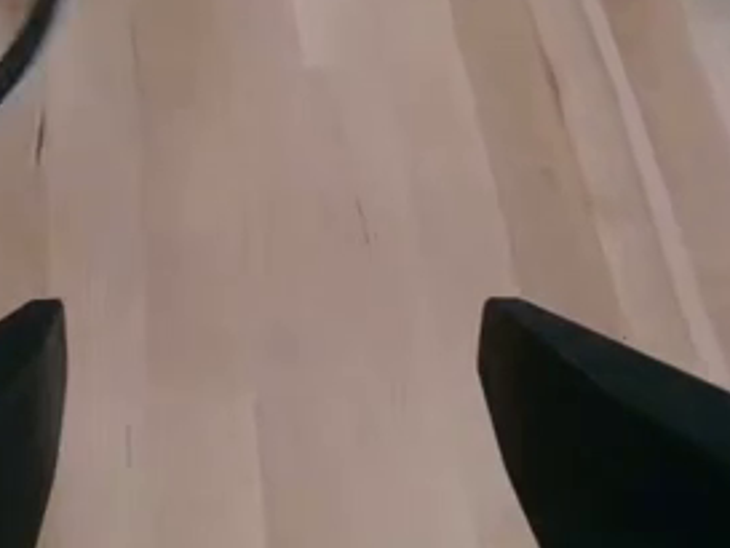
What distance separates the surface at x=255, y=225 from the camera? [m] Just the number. 0.437
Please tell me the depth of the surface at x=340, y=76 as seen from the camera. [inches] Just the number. 19.0
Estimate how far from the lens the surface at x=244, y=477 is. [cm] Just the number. 38.9
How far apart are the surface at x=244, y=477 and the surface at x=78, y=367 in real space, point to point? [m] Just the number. 0.090
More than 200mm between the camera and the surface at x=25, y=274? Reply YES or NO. YES
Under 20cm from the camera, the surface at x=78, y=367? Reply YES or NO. NO
